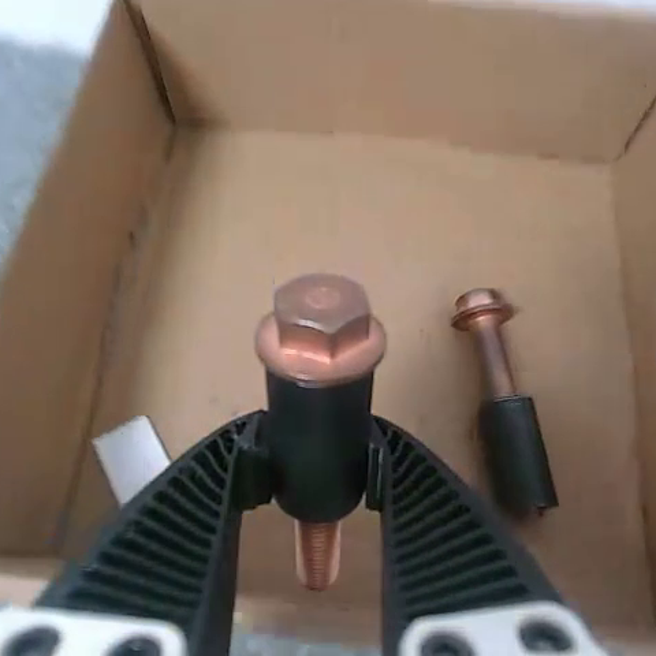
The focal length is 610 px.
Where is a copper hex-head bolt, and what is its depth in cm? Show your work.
Pixel: (481, 308)
Edge pixels: (482, 288), (485, 380)
Size in the image = √((485 − 482)² + (380 − 288)²) = 92 px
Real size ≈ 3.2 cm
Distance = focal length × real size / size in the image = 610 × 3.2 / 92 = 21.2 cm
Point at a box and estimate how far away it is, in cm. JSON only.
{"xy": [420, 149], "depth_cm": 25.3}
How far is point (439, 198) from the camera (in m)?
0.249
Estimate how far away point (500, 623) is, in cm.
7.6
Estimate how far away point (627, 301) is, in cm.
22.9
